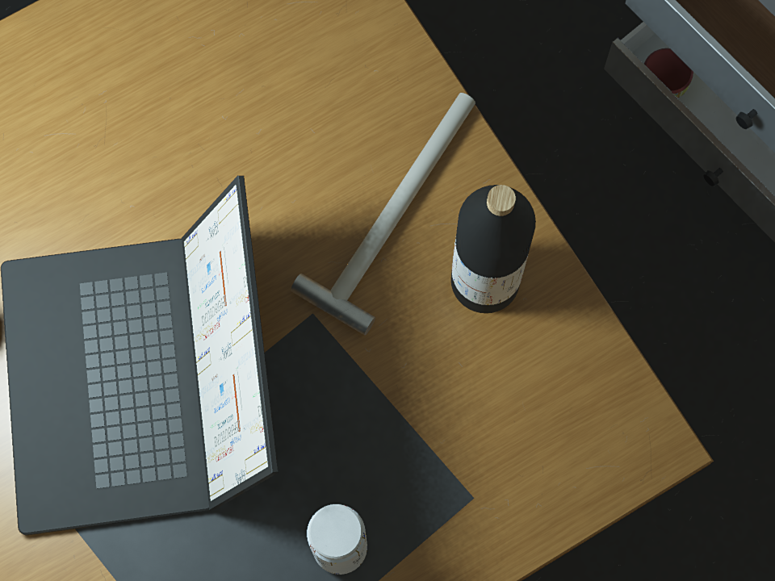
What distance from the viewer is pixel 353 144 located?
203.1 cm

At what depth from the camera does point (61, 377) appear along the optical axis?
1932mm

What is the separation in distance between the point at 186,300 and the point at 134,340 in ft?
0.269

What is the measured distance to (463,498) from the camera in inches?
74.81

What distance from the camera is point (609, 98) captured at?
2790 millimetres

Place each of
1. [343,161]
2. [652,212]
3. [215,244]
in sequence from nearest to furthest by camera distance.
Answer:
[215,244] → [343,161] → [652,212]

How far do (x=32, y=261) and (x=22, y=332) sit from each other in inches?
3.69

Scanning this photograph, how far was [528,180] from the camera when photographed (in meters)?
2.746

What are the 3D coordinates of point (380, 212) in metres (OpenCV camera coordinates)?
(-0.009, -0.101, 2.005)

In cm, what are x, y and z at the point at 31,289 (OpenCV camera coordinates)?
(-45.1, -0.2, 196.4)

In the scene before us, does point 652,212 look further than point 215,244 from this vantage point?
Yes

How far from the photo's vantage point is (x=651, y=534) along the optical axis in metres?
2.571

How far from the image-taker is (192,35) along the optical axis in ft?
6.812

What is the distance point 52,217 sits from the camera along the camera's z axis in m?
2.005

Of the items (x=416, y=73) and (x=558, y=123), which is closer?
(x=416, y=73)

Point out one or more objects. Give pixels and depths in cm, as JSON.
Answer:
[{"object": "laptop", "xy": [138, 376], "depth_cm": 193.2}, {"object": "bottle", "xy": [492, 248], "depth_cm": 173.3}]

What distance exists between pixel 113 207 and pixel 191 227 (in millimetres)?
128

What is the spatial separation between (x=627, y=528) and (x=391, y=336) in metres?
0.804
